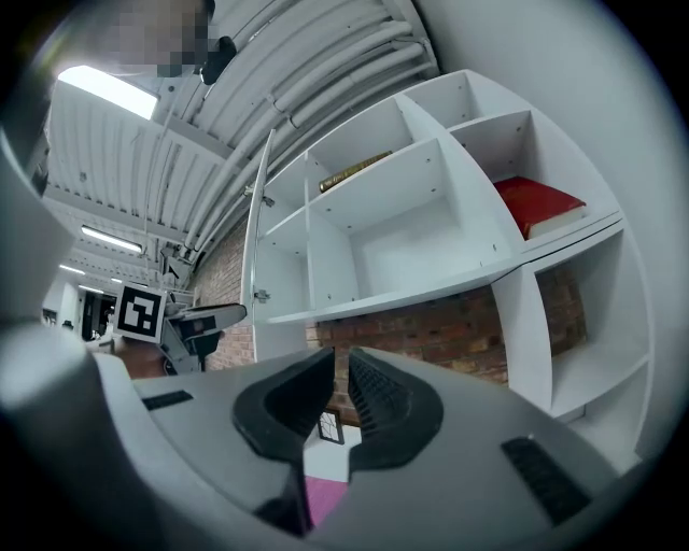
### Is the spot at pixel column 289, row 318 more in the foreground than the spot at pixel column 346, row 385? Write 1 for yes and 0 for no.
1

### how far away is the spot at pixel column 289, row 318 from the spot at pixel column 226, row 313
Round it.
18cm

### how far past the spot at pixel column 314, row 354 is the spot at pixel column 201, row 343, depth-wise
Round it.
9cm

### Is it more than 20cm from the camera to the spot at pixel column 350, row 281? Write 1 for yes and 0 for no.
1

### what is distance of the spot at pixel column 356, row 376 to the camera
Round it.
10cm

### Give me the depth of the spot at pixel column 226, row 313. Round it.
22cm

